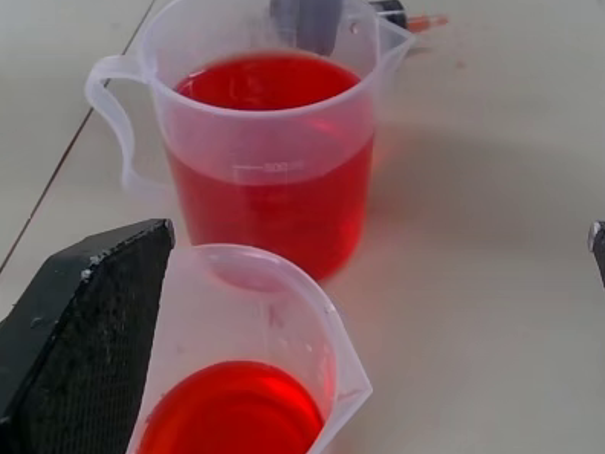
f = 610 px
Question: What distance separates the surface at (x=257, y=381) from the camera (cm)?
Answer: 22.4 cm

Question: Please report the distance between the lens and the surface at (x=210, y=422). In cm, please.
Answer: 22.1 cm

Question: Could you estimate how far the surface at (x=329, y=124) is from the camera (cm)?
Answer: 20.7 cm

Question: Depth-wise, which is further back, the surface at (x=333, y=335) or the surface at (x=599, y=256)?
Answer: the surface at (x=333, y=335)

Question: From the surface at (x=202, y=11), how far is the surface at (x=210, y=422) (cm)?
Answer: 16.3 cm

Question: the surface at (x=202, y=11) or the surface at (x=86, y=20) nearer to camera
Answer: the surface at (x=202, y=11)

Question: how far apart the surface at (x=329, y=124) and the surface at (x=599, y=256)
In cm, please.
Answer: 12.4 cm

